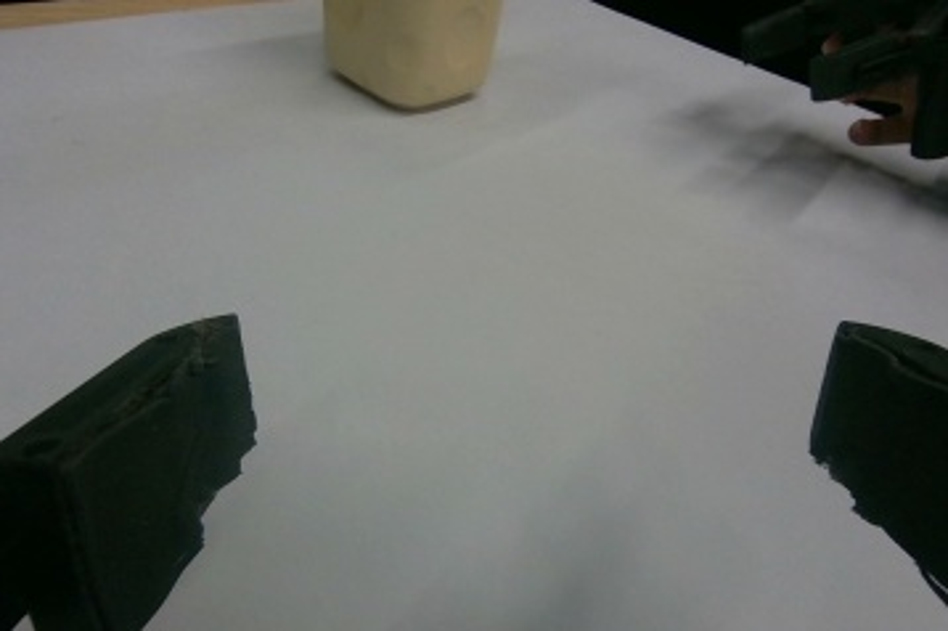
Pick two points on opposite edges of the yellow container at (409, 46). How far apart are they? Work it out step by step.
Real size: about 9.5 cm
Opposite edges: (329, 54), (491, 54)
Size in the image = 491 - 329 = 162 px
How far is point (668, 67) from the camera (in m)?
0.491
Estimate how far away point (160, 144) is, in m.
0.265
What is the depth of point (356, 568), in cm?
14.4
